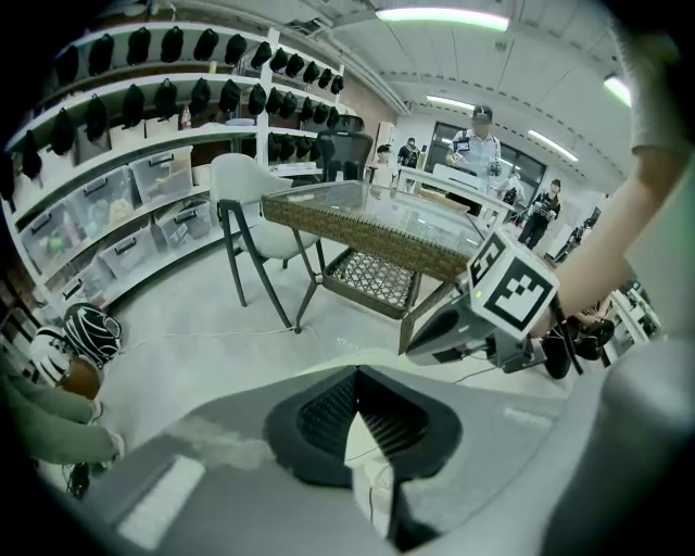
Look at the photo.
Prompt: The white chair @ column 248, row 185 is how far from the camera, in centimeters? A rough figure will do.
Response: It's 68 cm away.

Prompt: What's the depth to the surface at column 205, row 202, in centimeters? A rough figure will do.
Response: 90 cm, roughly.

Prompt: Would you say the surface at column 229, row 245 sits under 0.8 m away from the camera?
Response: yes

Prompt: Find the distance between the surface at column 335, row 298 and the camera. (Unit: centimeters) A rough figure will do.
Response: The surface at column 335, row 298 sits about 98 cm away.

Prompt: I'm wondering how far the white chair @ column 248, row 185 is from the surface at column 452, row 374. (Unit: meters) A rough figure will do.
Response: approx 1.40 m

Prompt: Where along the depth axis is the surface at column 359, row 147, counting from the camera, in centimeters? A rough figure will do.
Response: Looks like 117 cm.

